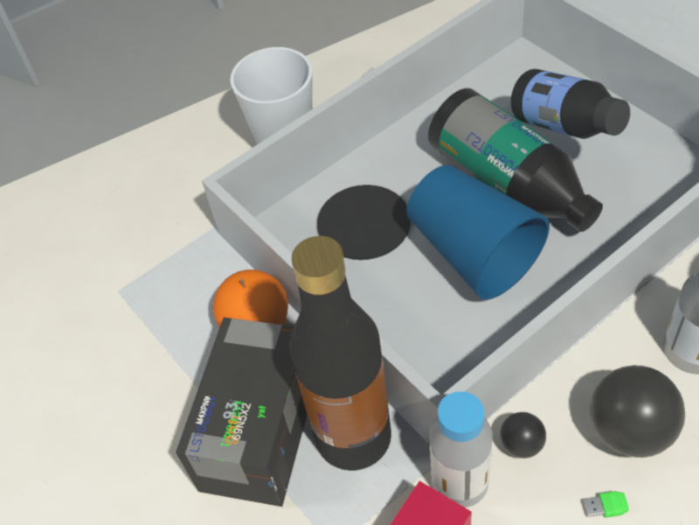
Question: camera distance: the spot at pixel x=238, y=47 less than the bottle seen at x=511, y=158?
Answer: No.

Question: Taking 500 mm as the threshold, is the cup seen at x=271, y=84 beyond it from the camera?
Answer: Yes.

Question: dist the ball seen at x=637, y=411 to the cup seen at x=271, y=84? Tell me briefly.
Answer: Going straight from the ball seen at x=637, y=411 to the cup seen at x=271, y=84 covers 462 mm.

